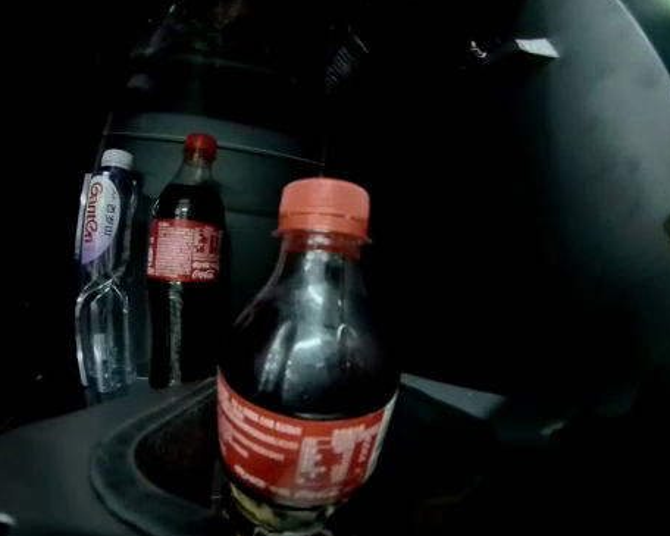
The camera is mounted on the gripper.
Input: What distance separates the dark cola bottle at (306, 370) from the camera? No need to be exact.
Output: 5 cm
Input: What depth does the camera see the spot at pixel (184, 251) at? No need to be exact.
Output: 14 cm
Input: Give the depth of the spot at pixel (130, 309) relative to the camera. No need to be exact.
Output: 16 cm
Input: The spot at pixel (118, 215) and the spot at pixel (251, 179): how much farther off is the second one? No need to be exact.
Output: 11 cm
